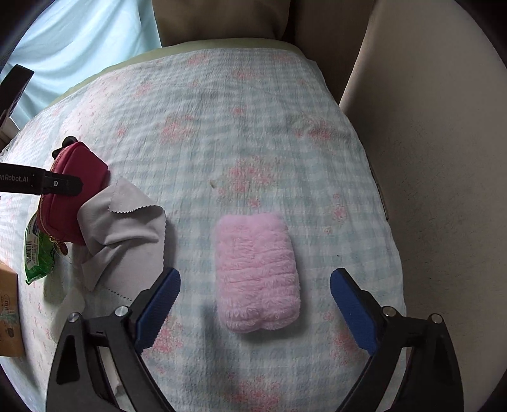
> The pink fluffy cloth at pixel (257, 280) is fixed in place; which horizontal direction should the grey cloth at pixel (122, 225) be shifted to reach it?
right
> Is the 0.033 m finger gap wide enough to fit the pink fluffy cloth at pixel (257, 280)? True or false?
False.
